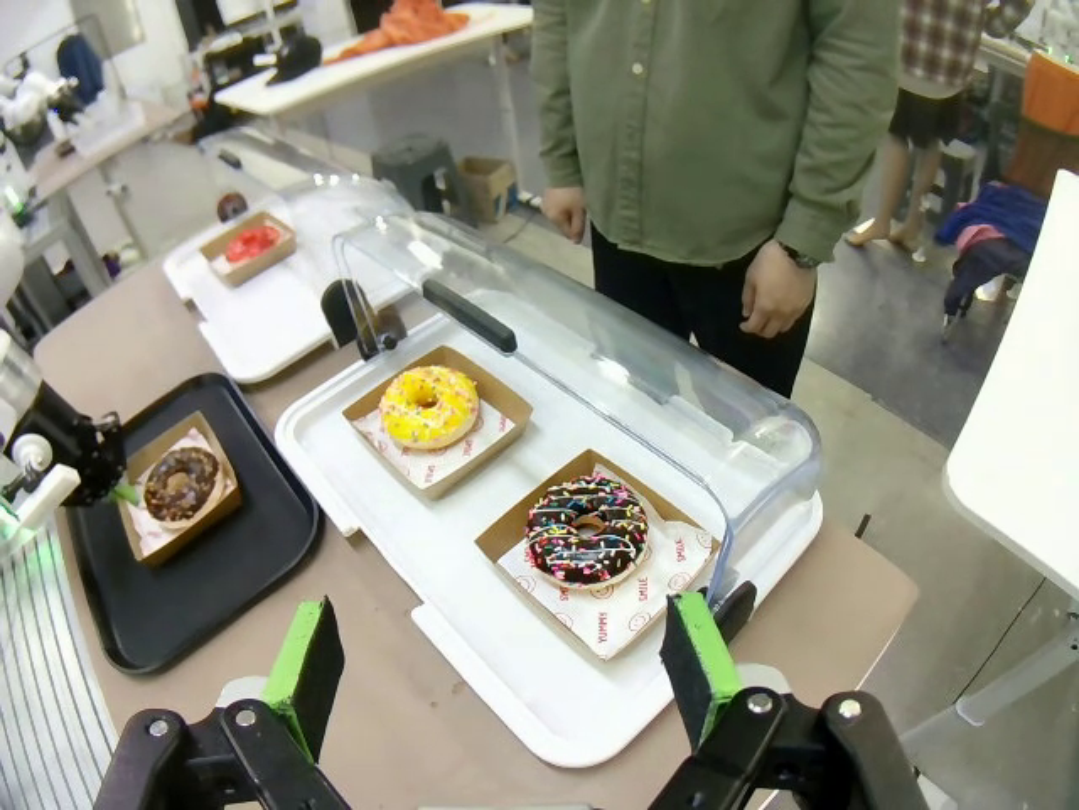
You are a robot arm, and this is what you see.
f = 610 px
Given that the sprinkled donut located at (579,561) won't move, must the black tray located at (155,615) go left or right to reach it?
(A) right
(B) left
=> (A)
To put the yellow donut located at (429,405) where the black tray located at (155,615) is, should it go right or left in the photo?
(A) right
(B) left
=> (B)
If someone slid the square brown cardboard holder located at (493,388) over to the sprinkled donut located at (579,561), would it travel up or down in the frame?
(A) up
(B) down
=> (B)
Tell me whether the yellow donut located at (429,405) needs to go down or up in the image to reach the black tray located at (155,615).
(A) up
(B) down
=> (B)
To bring the black tray located at (155,615) to the square brown cardboard holder located at (493,388), is the motion to the right or to the left in the image?
(A) left
(B) right
=> (B)
With the gripper fingers opening to 7.2 inches, is the sprinkled donut located at (579,561) too wide to fit between them?
(A) No
(B) Yes
=> (A)
